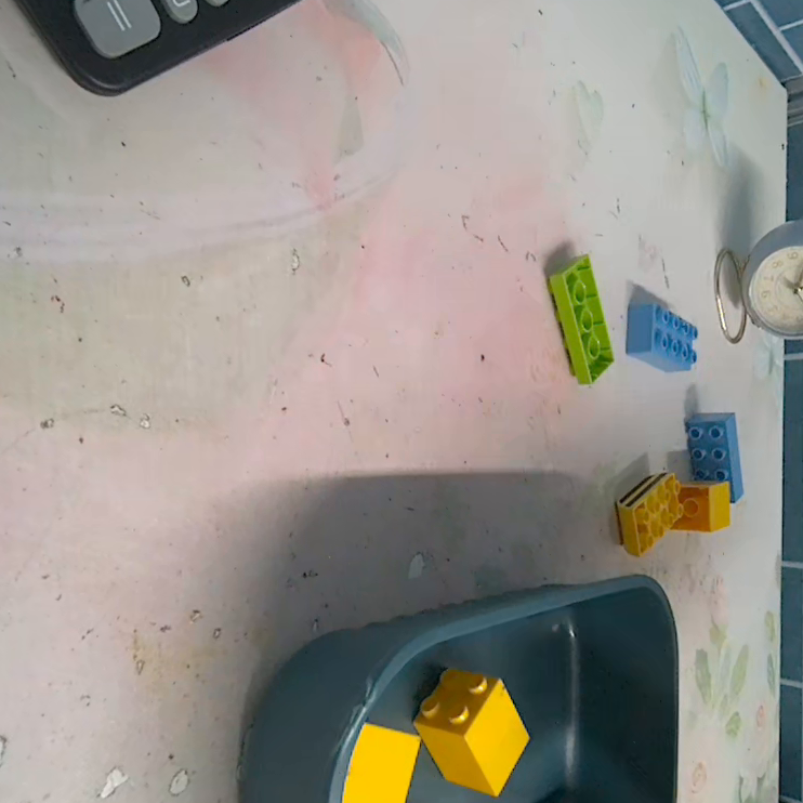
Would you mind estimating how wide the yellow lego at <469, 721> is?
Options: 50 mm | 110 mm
50 mm
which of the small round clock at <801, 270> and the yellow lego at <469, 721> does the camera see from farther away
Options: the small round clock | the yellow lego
the small round clock
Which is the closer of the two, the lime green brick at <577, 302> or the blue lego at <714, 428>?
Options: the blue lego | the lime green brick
the lime green brick
